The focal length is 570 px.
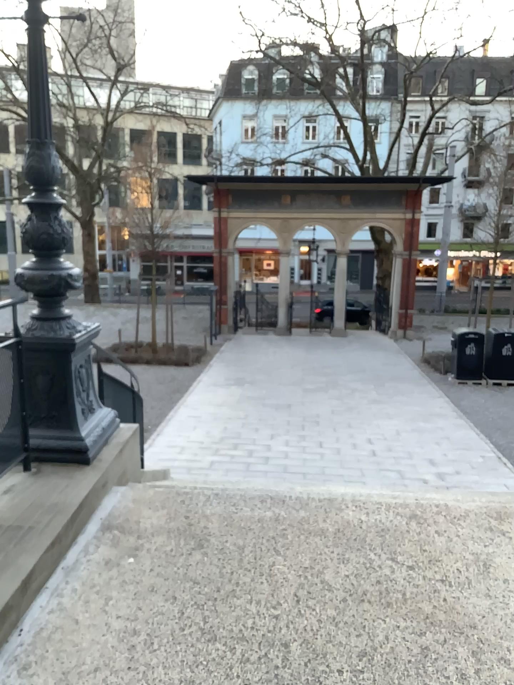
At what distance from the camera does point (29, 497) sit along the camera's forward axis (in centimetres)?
298

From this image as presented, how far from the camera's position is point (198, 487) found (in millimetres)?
3479

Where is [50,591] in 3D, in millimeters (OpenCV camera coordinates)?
(-889, 1112, 2490)

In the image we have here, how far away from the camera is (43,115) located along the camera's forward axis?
10.9 ft

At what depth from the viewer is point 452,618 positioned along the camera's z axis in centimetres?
236

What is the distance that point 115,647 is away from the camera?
218 cm

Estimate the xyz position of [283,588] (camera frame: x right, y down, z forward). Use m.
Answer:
(0.12, 1.12, 2.54)

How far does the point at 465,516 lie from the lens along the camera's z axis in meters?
3.20

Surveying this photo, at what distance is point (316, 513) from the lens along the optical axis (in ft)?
10.5

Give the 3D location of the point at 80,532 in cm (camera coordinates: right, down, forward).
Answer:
(-89, 101, 292)

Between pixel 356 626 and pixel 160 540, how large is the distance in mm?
1073

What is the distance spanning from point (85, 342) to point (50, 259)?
0.57 m

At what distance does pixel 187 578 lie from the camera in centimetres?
260

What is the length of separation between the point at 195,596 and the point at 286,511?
34.5 inches

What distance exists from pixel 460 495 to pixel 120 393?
9.01ft

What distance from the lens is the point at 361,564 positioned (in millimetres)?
2729

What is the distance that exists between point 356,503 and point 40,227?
2451 mm

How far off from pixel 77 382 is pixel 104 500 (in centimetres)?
74
